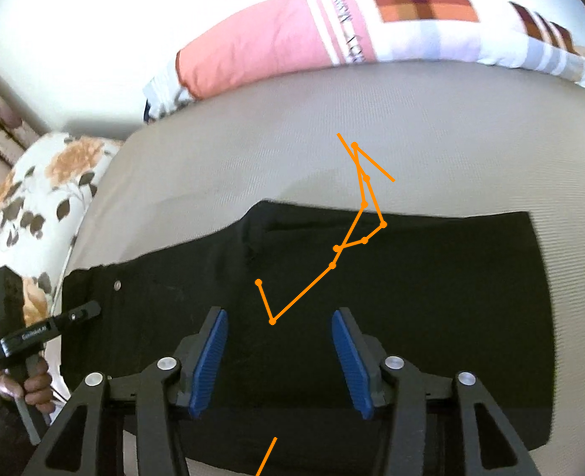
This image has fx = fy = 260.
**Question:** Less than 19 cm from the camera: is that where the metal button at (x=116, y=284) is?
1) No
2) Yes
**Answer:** 1) No

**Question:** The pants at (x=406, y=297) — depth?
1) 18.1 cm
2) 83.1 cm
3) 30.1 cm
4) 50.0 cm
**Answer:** 1) 18.1 cm

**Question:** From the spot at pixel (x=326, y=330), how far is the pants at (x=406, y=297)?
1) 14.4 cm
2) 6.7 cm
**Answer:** 2) 6.7 cm

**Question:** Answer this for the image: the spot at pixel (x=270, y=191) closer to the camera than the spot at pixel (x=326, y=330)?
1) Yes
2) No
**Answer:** 2) No

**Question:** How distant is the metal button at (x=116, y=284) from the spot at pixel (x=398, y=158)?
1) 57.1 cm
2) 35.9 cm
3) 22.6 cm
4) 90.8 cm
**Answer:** 2) 35.9 cm

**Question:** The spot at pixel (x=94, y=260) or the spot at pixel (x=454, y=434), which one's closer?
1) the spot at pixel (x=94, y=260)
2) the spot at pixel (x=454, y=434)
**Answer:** 2) the spot at pixel (x=454, y=434)

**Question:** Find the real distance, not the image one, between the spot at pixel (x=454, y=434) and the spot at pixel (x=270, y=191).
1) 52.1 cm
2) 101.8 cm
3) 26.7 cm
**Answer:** 3) 26.7 cm

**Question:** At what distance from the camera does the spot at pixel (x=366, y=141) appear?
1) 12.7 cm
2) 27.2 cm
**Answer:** 2) 27.2 cm

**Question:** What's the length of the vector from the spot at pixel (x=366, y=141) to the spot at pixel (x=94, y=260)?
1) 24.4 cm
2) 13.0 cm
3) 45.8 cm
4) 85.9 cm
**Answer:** 3) 45.8 cm

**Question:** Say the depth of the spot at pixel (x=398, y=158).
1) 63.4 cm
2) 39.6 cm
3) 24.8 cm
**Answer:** 3) 24.8 cm

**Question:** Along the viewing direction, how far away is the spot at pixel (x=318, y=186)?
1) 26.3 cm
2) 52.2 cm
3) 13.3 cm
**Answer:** 1) 26.3 cm

